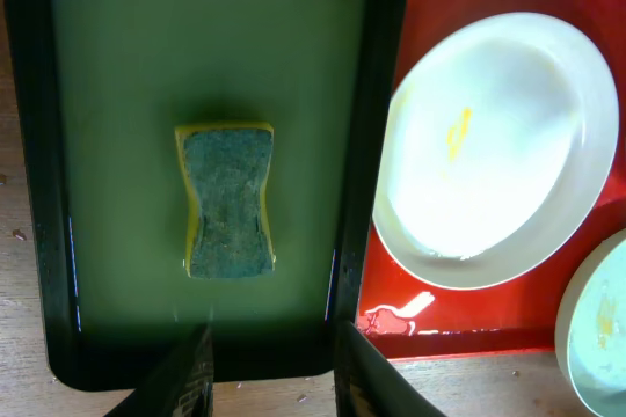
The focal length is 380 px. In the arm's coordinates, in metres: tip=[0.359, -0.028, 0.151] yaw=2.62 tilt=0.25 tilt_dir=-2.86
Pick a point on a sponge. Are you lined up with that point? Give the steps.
Sponge: pixel (225, 150)
Where the gripper would land: (236, 205)
Offset right in the picture ≈ -0.006 m
Offset up in the picture ≈ 0.032 m
Picture right, in the arm's axes = (cos(yaw), sin(yaw)) = (cos(2.62), sin(2.62)) = (-0.867, 0.498)
Picture up, in the arm's axes = (-sin(yaw), cos(yaw)) = (-0.498, -0.867)
Move = offset right × picture right + offset up × picture up = -0.006 × (-0.867, 0.498) + 0.032 × (-0.498, -0.867) = (-0.011, -0.031) m
Target = tip + move = (0.359, -0.028) + (-0.011, -0.031) = (0.348, -0.059) m
Length of the move = √((-0.011)² + (-0.031)²) = 0.033 m
Lined up (within 0.02 m)? 0.033 ≥ 0.02, so no
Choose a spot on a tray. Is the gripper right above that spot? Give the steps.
Tray: pixel (493, 320)
Where the gripper would land: (236, 205)
Offset right in the picture ≈ 0.219 m
Offset up in the picture ≈ -0.119 m
Picture right, in the arm's axes = (cos(yaw), sin(yaw)) = (cos(2.62), sin(2.62)) = (-0.867, 0.498)
Picture up, in the arm's axes = (-sin(yaw), cos(yaw)) = (-0.498, -0.867)
Move = offset right × picture right + offset up × picture up = 0.219 × (-0.867, 0.498) + (-0.119) × (-0.498, -0.867) = (-0.131, 0.212) m
Target = tip + move = (0.359, -0.028) + (-0.131, 0.212) = (0.228, 0.184) m
Length of the move = √((-0.131)² + 0.212²) = 0.249 m
Lined up (within 0.02 m)? 0.249 ≥ 0.02, so no
